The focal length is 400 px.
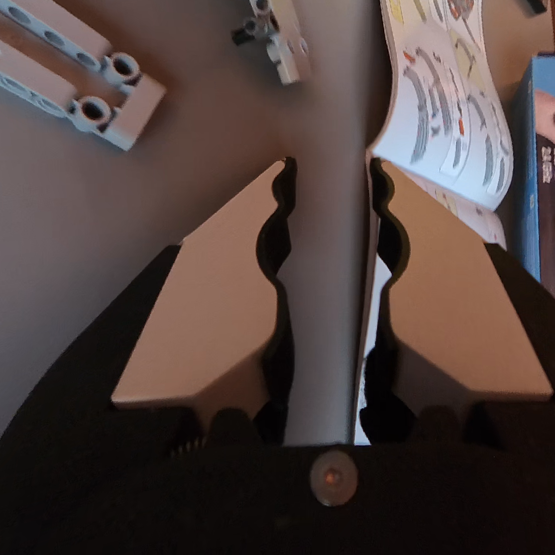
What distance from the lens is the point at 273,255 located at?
105mm

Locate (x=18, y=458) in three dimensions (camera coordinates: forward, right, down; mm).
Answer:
(68, -34, 23)

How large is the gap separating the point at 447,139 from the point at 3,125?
0.18 m

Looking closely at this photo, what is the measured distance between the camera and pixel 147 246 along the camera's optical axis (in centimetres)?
12.4

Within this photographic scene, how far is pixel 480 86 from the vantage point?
23.0cm

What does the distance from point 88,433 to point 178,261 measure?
0.04 meters

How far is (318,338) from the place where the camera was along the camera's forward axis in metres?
0.16

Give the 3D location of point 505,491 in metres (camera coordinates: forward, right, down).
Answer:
(0.051, 0.028, 0.025)

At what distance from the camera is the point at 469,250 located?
0.09 meters

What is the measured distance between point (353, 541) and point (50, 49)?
0.408ft

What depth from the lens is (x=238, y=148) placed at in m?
0.14

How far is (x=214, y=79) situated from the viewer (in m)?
0.13

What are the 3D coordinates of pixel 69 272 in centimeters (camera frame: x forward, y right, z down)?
(11.3, -5.1, -0.3)

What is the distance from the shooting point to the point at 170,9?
125mm

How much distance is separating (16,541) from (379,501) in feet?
0.14

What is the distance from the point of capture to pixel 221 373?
7.3 centimetres
